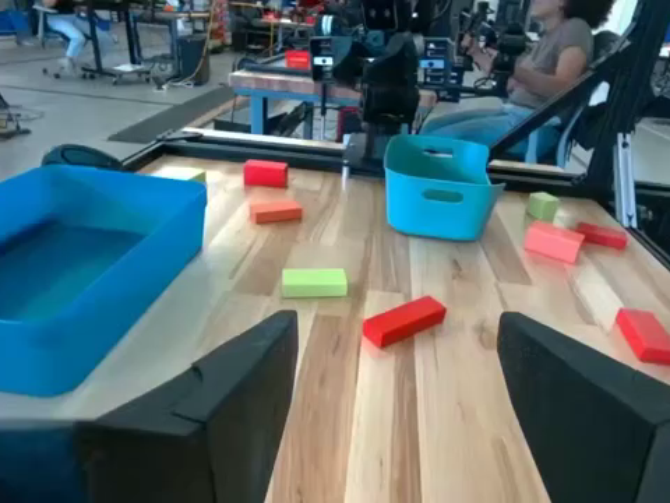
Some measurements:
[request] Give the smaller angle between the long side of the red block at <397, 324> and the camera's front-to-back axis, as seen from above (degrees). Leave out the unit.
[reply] 56
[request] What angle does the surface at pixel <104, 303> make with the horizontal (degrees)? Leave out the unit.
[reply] 82
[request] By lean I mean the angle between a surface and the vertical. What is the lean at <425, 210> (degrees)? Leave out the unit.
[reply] 8
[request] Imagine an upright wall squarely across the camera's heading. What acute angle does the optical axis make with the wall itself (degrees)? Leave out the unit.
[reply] 62
